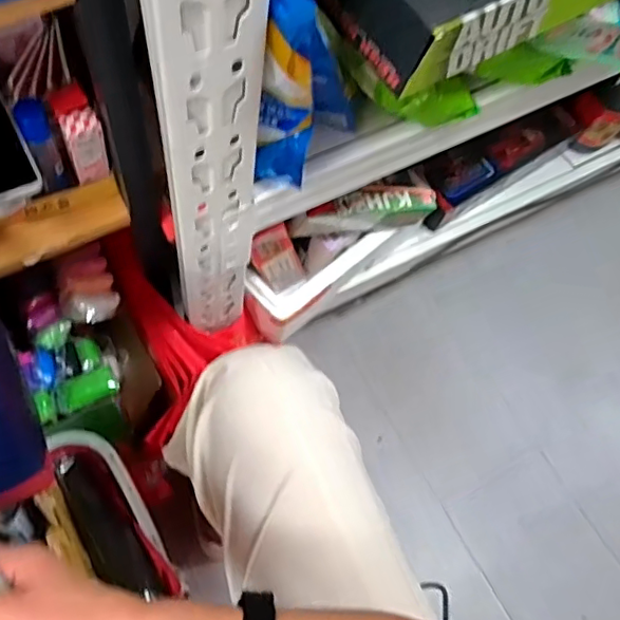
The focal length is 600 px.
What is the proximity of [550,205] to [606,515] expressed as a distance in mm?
523

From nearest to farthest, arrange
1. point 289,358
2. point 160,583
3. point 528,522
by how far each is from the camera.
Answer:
point 289,358
point 160,583
point 528,522

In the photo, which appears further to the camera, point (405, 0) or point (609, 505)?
point (609, 505)

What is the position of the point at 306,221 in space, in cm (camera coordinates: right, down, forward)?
(-0.7, -11.1, 75.3)

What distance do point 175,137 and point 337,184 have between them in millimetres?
245

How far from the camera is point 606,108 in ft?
3.282

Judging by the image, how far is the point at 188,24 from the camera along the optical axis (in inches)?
13.45

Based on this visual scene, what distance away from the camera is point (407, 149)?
661 millimetres

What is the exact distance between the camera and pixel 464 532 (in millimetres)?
989

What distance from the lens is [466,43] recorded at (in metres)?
0.450

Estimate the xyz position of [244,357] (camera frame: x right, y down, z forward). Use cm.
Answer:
(-6.6, 4.5, 57.9)

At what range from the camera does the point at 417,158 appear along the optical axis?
27.02 inches

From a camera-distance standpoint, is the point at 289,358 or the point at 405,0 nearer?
the point at 405,0

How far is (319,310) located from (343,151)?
0.305 meters

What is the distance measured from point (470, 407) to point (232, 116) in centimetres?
77.9

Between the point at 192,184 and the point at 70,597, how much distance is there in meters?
0.306

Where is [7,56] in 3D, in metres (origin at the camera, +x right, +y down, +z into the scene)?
(-0.292, -0.244, 0.546)

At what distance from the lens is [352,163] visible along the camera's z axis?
2.039ft

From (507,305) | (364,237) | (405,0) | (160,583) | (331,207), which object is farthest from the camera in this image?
(507,305)

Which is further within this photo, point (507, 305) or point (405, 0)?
point (507, 305)

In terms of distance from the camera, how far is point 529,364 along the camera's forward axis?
1.099m

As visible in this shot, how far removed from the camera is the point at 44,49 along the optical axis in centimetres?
52.3

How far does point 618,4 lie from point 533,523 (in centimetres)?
74.9
